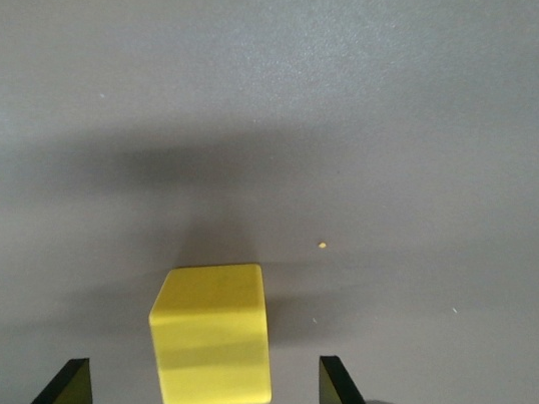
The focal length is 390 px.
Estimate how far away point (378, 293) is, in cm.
21.0
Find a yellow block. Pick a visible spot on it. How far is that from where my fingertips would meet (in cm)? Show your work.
Where the fingertips would meet: pixel (205, 364), depth ~ 16.4 cm
Yellow block: pixel (210, 336), depth ~ 16.7 cm
Ahead = object depth - fingertip depth = 16.7 - 16.4 = 0.3 cm
Right of the fingertips ~ 0.2 cm
Down from the fingertips ~ -1.1 cm
Distance = sqrt(ahead**2 + right**2 + down**2) = sqrt(0.3**2 + 0.2**2 + (-1.1)**2) = 1.2 cm
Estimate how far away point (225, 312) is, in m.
0.165
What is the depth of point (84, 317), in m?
0.220
